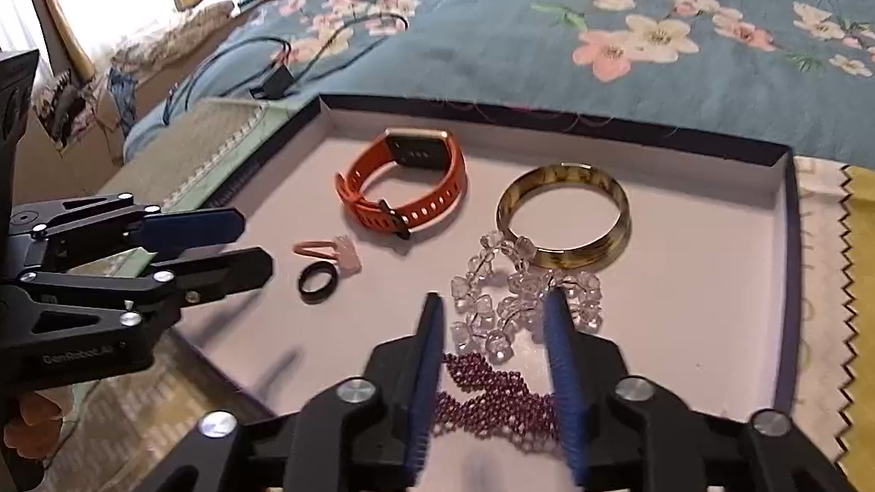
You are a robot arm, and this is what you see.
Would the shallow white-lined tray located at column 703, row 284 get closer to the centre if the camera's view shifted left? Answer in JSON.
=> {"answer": "no"}
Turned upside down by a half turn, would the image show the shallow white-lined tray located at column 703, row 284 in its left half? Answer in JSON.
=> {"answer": "yes"}
